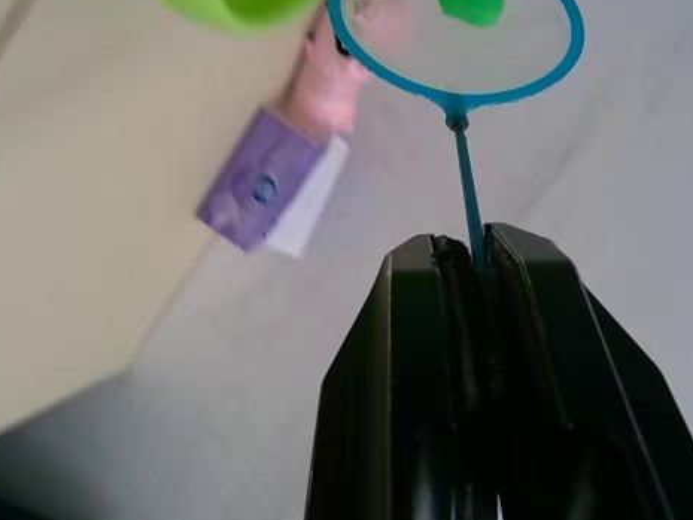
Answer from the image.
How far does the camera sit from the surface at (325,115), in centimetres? 54.7 cm
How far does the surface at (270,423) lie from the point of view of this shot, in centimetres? 71.5 cm
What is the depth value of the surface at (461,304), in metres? 0.072 m
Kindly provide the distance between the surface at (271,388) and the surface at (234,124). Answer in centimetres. 34.1 cm
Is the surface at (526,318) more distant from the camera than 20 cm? no
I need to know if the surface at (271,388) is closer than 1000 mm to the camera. yes
